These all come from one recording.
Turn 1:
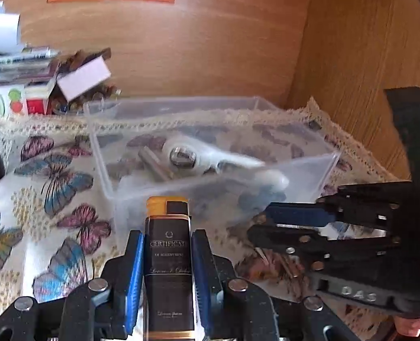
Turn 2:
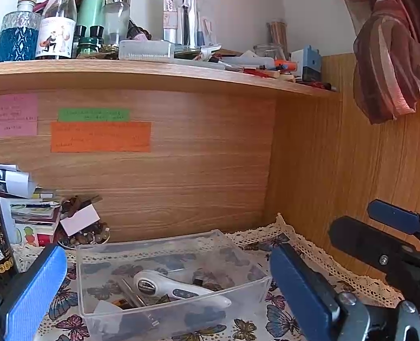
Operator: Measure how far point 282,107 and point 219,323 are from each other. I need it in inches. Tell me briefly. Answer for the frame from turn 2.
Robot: Around 19.6 inches.
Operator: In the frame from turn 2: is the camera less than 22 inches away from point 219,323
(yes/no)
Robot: yes
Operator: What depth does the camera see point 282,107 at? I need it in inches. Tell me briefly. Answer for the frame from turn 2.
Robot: Close to 23.3 inches.
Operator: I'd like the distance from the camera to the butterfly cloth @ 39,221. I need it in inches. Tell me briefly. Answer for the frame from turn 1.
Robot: 7.3 inches.
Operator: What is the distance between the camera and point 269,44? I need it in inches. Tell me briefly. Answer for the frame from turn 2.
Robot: I'd say 18.8 inches.
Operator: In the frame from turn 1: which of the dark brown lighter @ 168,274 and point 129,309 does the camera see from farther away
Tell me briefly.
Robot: The dark brown lighter @ 168,274 is the more distant one.
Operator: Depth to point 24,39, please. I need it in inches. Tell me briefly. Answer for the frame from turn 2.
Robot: Estimated at 8.7 inches.
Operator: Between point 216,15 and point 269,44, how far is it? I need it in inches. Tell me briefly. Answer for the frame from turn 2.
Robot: 6.0 inches or so.
